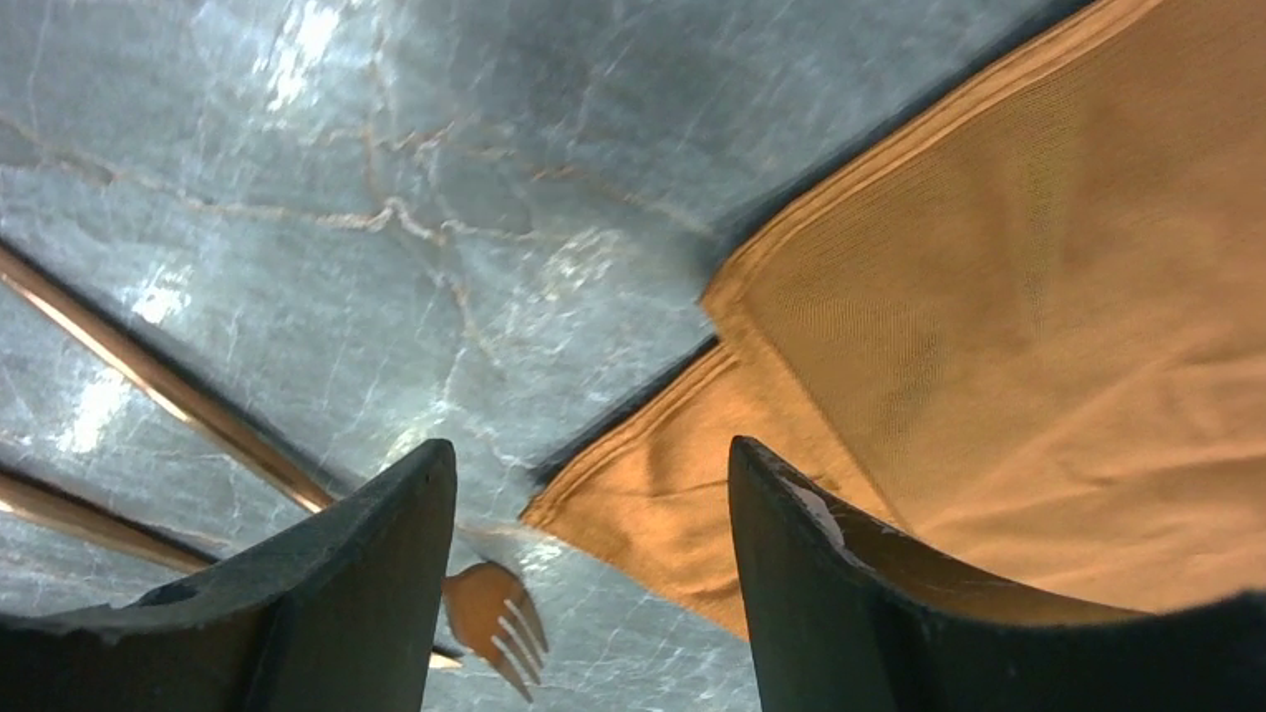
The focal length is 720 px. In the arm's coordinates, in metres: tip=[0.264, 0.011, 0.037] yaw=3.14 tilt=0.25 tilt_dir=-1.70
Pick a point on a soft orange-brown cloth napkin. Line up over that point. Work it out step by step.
Soft orange-brown cloth napkin: at (998, 313)
Going straight down, the gripper lands at: (585, 368)
Error right in the picture ~ 0.098 m
Error up in the picture ~ 0.013 m
Picture right, in the arm's axes = (cos(yaw), sin(yaw)) = (cos(3.14), sin(3.14)) = (-1.000, 0.002)
Picture up, in the arm's axes = (-sin(yaw), cos(yaw)) = (-0.002, -1.000)
Move = error right * picture right + error up * picture up = 0.098 * (-1.000, 0.002) + 0.013 * (-0.002, -1.000) = (-0.098, -0.013) m
New position = tip + move = (0.264, 0.011) + (-0.098, -0.013) = (0.166, -0.002) m
Length of the move = sqrt((-0.098)**2 + (-0.013)**2) = 0.099 m
Lined up before moving (within 0.02 m)? 0.099 >= 0.02, so no
